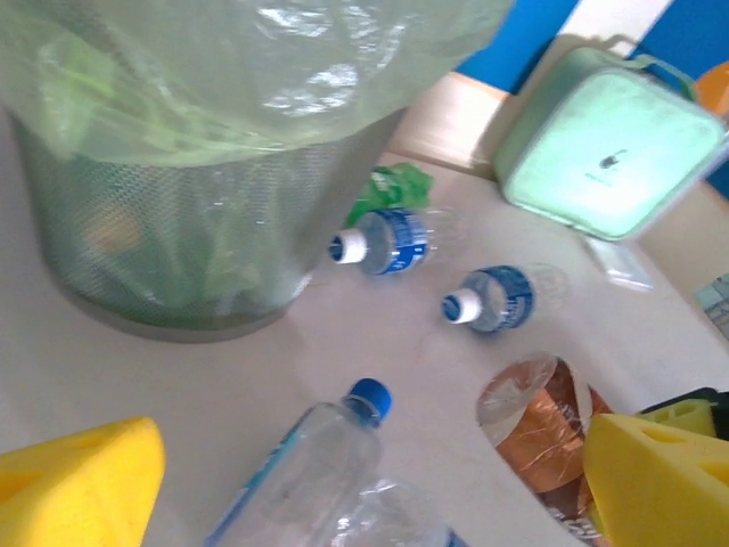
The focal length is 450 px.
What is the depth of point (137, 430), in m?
0.086
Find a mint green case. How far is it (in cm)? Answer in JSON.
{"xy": [606, 145], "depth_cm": 62.4}
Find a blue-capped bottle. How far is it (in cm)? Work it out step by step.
Pixel: (391, 239)
Edge pixels: (396, 209), (396, 271)
Apparent size = 271 - 209 = 62 px
Actual size ≈ 6.0 cm
Depth = focal length · actual size / apparent size = 450 · 6.0 / 62 = 43.5 cm
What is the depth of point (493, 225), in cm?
63.0
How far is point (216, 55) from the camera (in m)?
0.157
